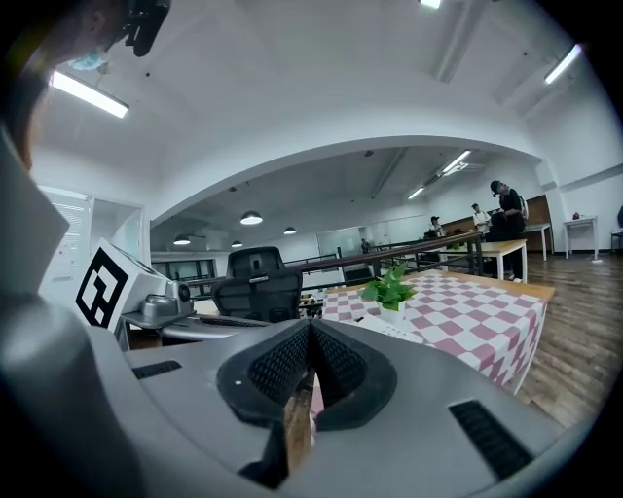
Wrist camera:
At what distance from the camera does the spot at pixel (321, 130) appear, in feet? Answer: 4.4 ft
I'd like to know how much farther the spot at pixel (412, 231) is than the spot at pixel (348, 258) from where the camera is. Give it in feet. Answer: 11.0 ft
Am I right that the spot at pixel (263, 295) is closer to the camera than the spot at pixel (431, 153), or not? True or false? Answer: true
What's the as-the-crow-flies distance from the spot at pixel (395, 151) to the spot at pixel (322, 113), in feet? Answer: 9.1 ft
From this vantage point, how far off is the spot at pixel (322, 113), in feet? Answer: 4.4 ft
depth of the spot at pixel (395, 151)
Give it in feet. Answer: 9.9 ft
Distance between the spot at pixel (431, 153) and the spot at pixel (263, 295) please
Give it in feet. Answer: 16.3 ft
